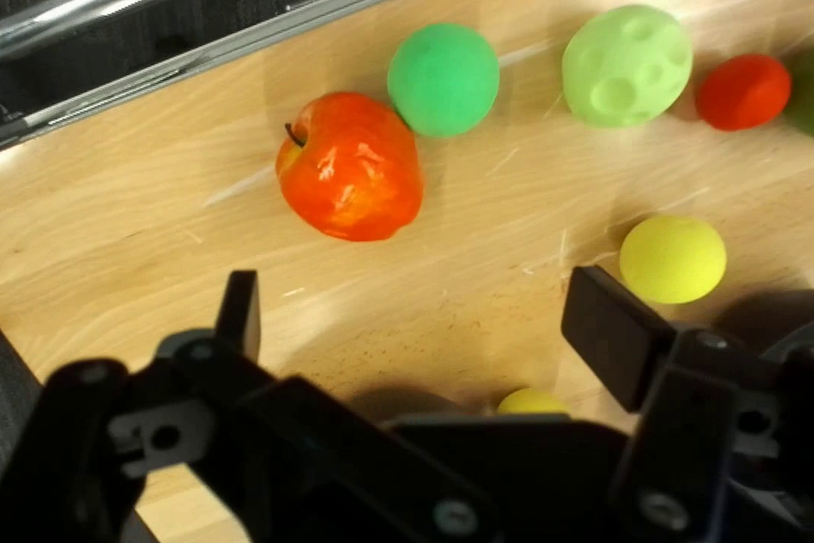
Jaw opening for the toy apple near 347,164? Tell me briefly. Close to 7.4 centimetres.
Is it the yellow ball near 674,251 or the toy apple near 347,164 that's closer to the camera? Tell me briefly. The toy apple, by the look of it.
